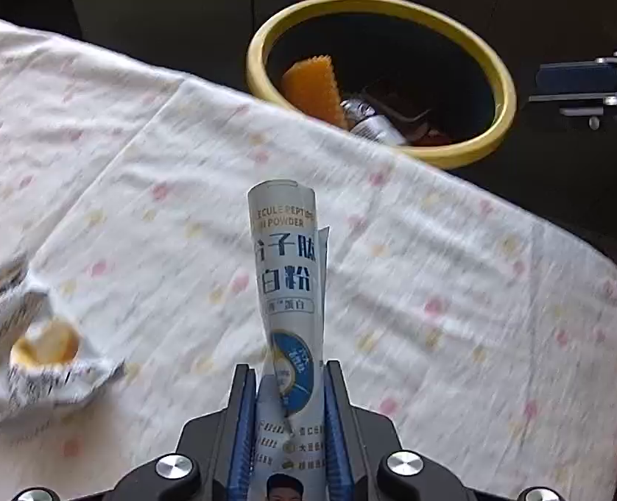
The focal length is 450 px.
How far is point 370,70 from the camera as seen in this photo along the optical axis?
47.3 centimetres

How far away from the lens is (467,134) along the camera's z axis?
431 millimetres

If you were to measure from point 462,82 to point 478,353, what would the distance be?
32.7 centimetres

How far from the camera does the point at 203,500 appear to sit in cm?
6.8

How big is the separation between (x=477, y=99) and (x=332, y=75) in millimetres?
144

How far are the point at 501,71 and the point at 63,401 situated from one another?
0.411 m

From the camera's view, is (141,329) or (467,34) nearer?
(141,329)

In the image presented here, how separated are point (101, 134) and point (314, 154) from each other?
125 millimetres

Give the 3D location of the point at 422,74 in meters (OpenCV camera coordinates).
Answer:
(0.125, -0.191, 0.456)

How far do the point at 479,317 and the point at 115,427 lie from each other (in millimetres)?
167

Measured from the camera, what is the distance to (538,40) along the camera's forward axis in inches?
25.22

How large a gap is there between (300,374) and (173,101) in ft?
0.688

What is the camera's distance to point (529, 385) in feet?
0.601

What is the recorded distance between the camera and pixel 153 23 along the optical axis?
30.96 inches

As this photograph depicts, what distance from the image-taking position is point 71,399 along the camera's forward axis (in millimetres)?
143

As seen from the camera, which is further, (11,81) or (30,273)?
(11,81)

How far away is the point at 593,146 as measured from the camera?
0.791 metres

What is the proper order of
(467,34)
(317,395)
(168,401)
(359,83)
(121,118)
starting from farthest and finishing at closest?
(359,83), (467,34), (121,118), (168,401), (317,395)

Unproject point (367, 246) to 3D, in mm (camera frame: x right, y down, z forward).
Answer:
(28, -2, 213)

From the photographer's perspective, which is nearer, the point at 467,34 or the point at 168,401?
the point at 168,401

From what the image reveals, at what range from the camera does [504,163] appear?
36.07 inches

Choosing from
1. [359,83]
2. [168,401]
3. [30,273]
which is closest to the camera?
[168,401]

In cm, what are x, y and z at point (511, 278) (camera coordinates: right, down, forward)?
(10.1, 1.3, 21.0)
